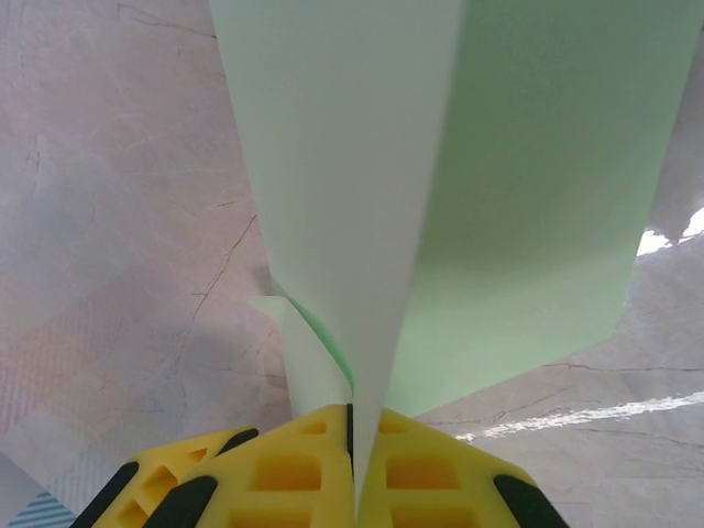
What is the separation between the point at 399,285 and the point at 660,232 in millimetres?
58

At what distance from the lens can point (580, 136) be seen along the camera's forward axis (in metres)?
0.08

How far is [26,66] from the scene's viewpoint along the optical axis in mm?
134

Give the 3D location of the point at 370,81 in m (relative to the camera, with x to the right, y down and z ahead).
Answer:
(0.005, -0.039, 0.092)

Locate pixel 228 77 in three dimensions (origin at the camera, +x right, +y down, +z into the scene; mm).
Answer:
(-29, -46, 106)

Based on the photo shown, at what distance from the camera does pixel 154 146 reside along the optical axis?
130 millimetres

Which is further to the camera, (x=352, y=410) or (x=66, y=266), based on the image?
(x=66, y=266)

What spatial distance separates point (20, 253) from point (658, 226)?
25.1 cm

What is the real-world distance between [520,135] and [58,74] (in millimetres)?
134

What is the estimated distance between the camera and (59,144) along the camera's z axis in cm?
14.9

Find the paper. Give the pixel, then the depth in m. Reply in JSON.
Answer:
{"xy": [440, 187], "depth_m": 0.096}

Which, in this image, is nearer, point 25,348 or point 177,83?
point 177,83

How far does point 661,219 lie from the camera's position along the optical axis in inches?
3.26

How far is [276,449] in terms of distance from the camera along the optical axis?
7.1 cm

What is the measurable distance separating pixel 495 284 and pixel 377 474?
0.06 meters

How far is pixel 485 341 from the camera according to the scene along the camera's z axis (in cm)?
11.5

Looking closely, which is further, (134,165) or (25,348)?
(25,348)

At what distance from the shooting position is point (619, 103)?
7.5 centimetres
